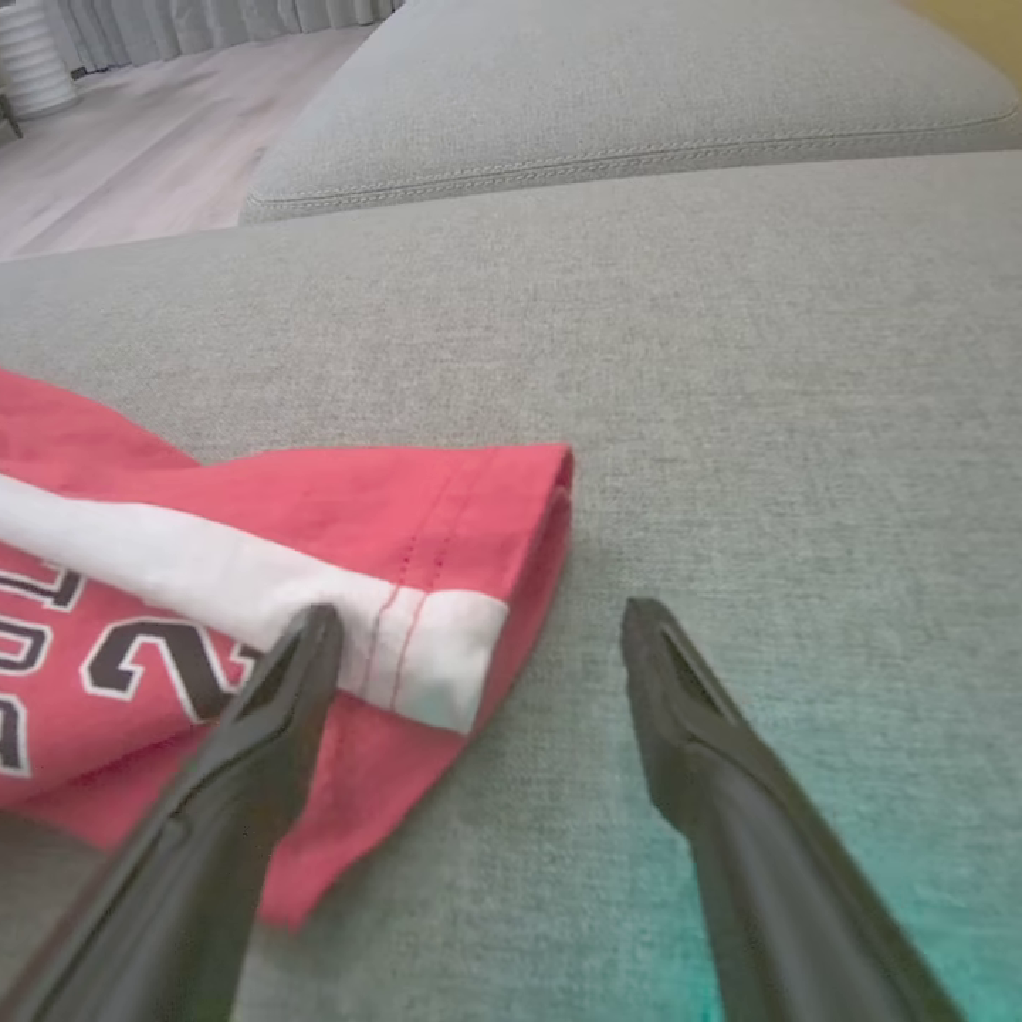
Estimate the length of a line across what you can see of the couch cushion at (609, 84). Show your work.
Physical span ≈ 48.0 cm
Edge pixels: (303, 114), (968, 49)
Apparent span = sqrt((968 - 303)^2 + (114 - 49)^2) = 668 px
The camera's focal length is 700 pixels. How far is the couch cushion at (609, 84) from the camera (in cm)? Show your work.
Distance = focal length * physical span / apparent span = 700 * 48.0 / 668 = 50.3 cm
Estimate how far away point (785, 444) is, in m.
0.148
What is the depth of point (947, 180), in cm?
24.3
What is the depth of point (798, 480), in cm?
14.1
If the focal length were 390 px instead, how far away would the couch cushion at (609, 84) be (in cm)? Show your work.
Distance = focal length * physical span / apparent span = 390 * 48.0 / 668 = 28.0 cm
